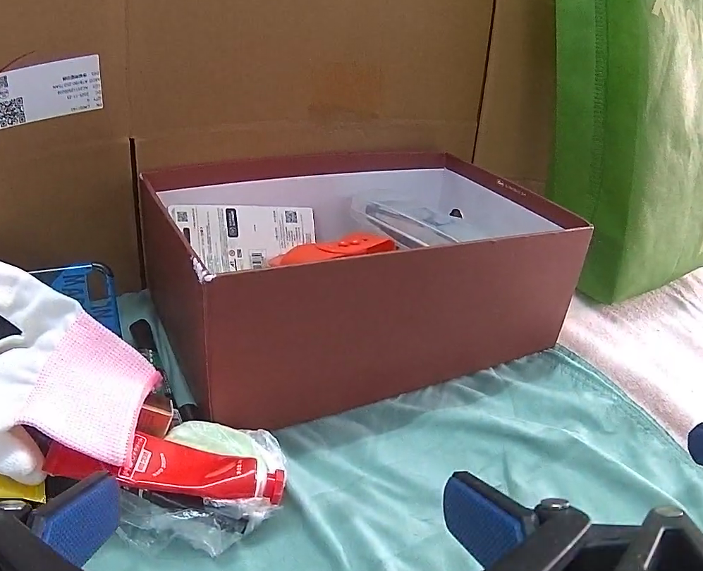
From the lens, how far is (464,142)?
19.45 inches

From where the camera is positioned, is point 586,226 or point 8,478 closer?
point 8,478

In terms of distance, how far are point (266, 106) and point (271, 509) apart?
28.7 centimetres

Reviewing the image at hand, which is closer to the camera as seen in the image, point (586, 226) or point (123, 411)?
point (123, 411)

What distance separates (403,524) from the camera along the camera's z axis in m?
0.232

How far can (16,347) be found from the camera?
0.216 metres

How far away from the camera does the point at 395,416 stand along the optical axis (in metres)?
0.303

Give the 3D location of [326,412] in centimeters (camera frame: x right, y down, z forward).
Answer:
(-1.4, 7.2, 29.4)

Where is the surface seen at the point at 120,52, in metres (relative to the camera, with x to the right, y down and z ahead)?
(-0.146, -0.160, 0.300)

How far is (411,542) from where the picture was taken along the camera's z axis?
22.3 centimetres

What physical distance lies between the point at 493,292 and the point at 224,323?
6.63 inches

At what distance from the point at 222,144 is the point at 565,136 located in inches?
12.35

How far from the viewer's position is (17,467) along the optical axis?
180 mm

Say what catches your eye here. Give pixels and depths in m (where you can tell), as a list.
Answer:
- cardboard wall (218, 13): 0.321 m
- printed card (250, 235): 0.396 m
- green tote bag (642, 111): 0.384 m
- brown shoebox (388, 323): 0.281 m
- orange pouch (335, 249)
- red tube (197, 471): 0.210 m

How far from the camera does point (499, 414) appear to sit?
313 millimetres

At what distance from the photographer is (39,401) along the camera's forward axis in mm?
190

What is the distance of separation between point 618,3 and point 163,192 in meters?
0.417

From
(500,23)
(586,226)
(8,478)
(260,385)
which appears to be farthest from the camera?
(500,23)
